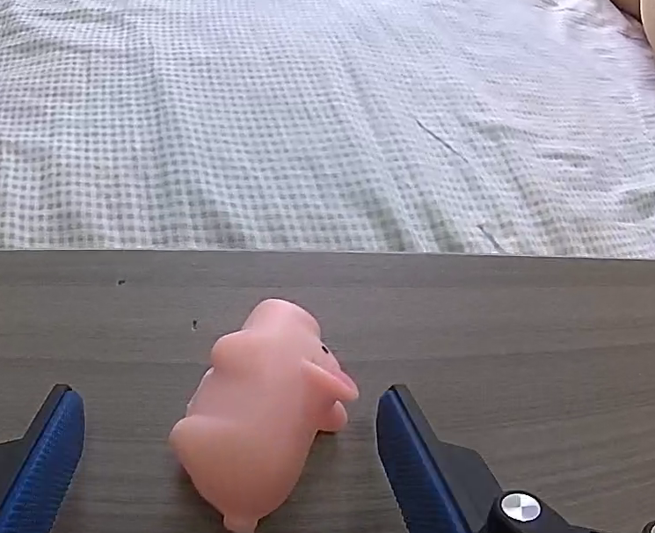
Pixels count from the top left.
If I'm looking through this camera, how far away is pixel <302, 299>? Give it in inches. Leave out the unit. 6.1
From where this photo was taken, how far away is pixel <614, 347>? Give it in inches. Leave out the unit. 6.5
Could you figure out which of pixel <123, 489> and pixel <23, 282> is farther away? pixel <23, 282>
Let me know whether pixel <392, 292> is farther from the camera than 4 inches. Yes
